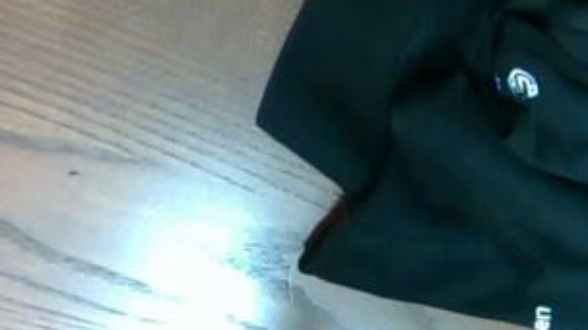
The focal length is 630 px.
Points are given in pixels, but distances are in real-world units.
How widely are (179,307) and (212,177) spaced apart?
0.252ft

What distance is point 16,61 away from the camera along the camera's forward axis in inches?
13.87

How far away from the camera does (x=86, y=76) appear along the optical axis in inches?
13.87

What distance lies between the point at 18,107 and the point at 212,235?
116 millimetres

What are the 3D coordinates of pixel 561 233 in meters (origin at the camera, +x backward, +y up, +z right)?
(-0.332, -0.039, 0.149)

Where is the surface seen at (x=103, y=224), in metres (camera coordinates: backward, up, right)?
(-0.365, -0.032, -0.099)

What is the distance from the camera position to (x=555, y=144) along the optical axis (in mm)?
329

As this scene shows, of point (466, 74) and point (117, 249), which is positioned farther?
point (117, 249)

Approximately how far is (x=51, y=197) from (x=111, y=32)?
0.093 m

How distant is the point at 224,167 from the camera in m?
0.358

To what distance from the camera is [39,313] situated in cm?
37.5

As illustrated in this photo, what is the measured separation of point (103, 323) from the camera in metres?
0.375

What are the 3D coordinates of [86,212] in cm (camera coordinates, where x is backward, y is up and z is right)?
(-36.5, -2.6, -10.7)

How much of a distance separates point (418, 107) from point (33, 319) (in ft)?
0.783

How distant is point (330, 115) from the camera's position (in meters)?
0.348

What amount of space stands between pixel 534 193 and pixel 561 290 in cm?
6.2

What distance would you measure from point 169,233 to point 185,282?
0.029 m

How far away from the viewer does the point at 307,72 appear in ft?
1.132

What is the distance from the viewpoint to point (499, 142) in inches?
13.20
